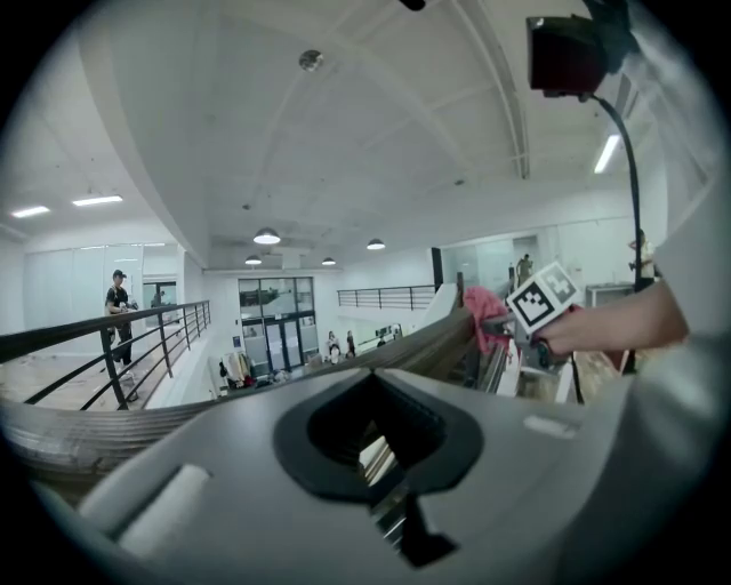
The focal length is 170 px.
* **the spot at x=326, y=347 depth estimate:** 7.97 meters.
* **the spot at x=432, y=313 z-depth:** 3.21 meters.
* **the spot at x=420, y=249 distance to camera:** 5.42 meters.
* **proximity winner the spot at x=218, y=275 vs the spot at x=454, y=137:** The spot at x=454, y=137.
* **the spot at x=434, y=157 observed depth:** 2.86 meters.
